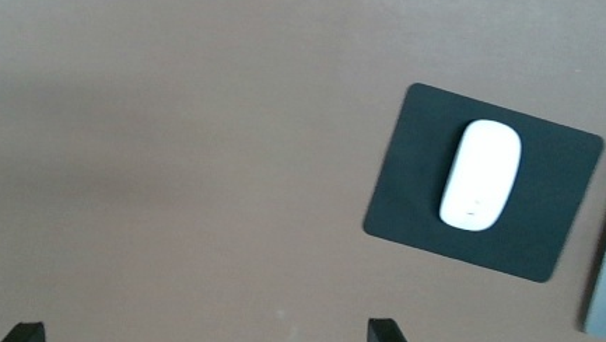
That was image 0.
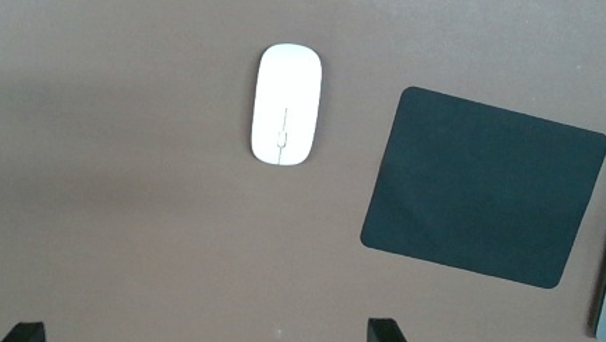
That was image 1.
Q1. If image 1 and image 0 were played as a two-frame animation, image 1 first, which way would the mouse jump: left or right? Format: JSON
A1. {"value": "right"}

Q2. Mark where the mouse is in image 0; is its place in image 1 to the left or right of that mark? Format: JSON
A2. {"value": "left"}

